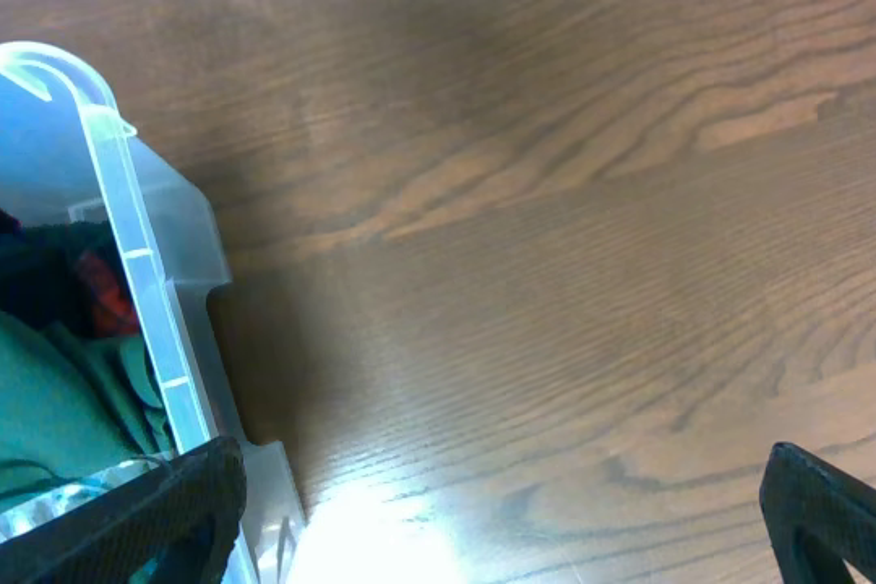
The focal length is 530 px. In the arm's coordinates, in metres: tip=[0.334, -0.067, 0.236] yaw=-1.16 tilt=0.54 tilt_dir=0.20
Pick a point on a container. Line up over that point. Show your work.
Container: at (141, 292)
Where the gripper would land: (453, 380)
Error right in the picture: about -0.124 m
Error up in the picture: about 0.043 m
Picture right, in the arm's axes = (cos(yaw), sin(yaw)) = (cos(-1.16), sin(-1.16)) = (0.399, -0.917)
Picture up, in the arm's axes = (-sin(yaw), cos(yaw)) = (0.917, 0.399)
Move = error right * picture right + error up * picture up = -0.124 * (0.399, -0.917) + 0.043 * (0.917, 0.399) = (-0.010, 0.131) m
Goal = tip + move = (0.334, -0.067) + (-0.010, 0.131) = (0.324, 0.064) m
Distance to move = sqrt((-0.010)^2 + 0.131^2) = 0.131 m
Lined up already (within 0.02 m)? 0.131 >= 0.02, so no
